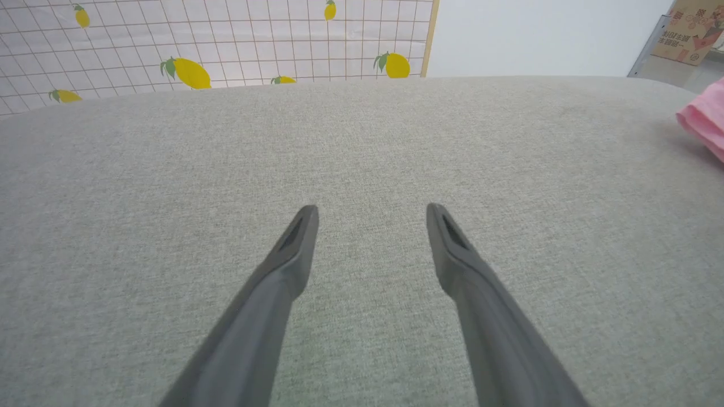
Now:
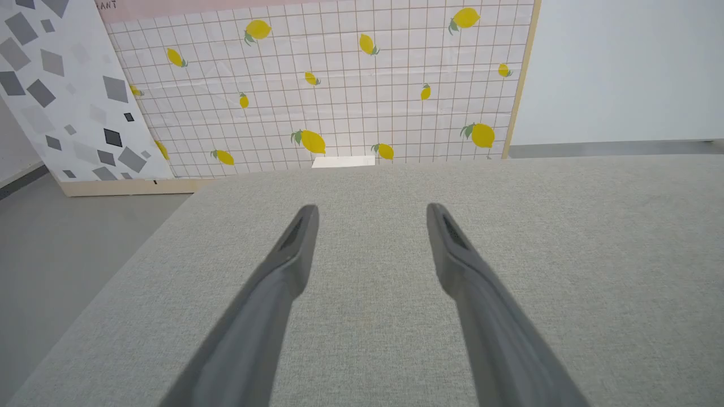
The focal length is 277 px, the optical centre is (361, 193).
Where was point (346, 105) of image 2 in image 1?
[230, 24]
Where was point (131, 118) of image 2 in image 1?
out of view
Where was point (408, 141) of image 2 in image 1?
[315, 74]
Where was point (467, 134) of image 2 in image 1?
[381, 66]
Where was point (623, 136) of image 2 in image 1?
[527, 73]
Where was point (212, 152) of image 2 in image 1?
[52, 94]
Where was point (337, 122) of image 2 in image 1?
[222, 48]
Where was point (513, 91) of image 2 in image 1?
[427, 15]
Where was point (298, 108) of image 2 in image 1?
[163, 27]
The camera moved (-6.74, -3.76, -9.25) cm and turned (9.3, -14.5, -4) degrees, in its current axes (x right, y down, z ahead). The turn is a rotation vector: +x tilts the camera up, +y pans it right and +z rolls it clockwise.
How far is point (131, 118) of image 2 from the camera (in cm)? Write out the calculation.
Same point in image 1: out of view, so can't triangulate
Depth by eye ~ 95.1 cm
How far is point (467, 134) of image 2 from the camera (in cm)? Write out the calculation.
Same point in image 1: (381, 66)
Lens distortion: small
Corrected for the turn = (381, 66) rotated by (-9.3, 14.5, 4) degrees = (458, 116)
Parallax in y = 116 - 134 = -18 px
Pixels from centre = 116 - 193 = -77 px
Depth = (focal length * move down - pixels from centre * move ahead) / parallax = (277 * (-3.76) - (-77) * (-9.25)) / (-18) = (-1041.52 - 712.25) / (-18) = -1753.77 / (-18) = 97.4 cm
